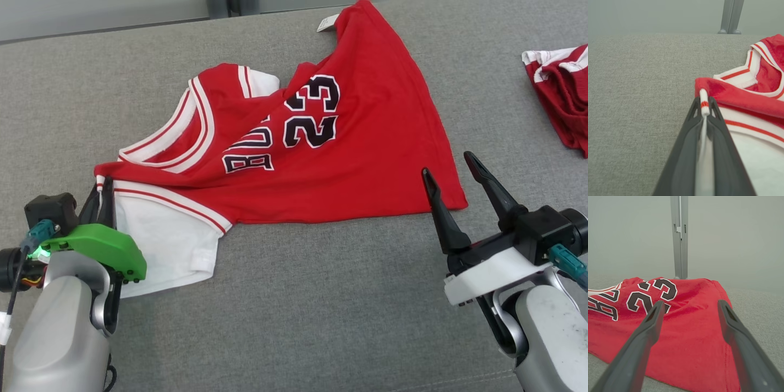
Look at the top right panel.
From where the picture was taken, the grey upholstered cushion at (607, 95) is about 0.168 m away.
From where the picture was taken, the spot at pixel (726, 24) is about 0.523 m away.
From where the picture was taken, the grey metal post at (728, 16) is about 0.499 m away.
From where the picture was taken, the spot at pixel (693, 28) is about 0.546 m away.
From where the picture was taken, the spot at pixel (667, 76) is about 0.181 m away.
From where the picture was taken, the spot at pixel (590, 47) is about 0.248 m away.
